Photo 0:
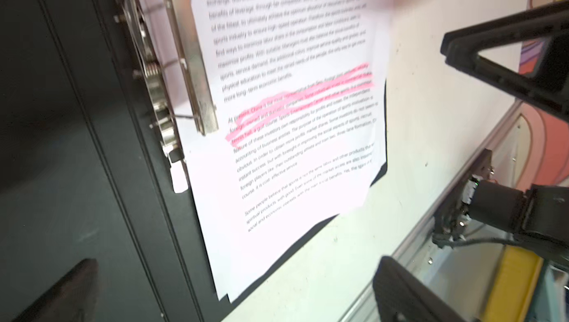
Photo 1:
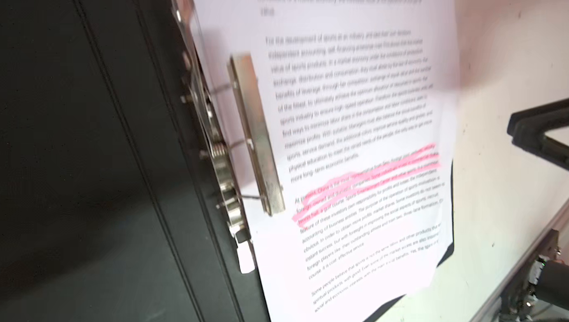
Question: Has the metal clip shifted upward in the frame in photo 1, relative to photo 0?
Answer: no

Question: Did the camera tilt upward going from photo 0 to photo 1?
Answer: yes

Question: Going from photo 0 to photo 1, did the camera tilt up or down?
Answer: up

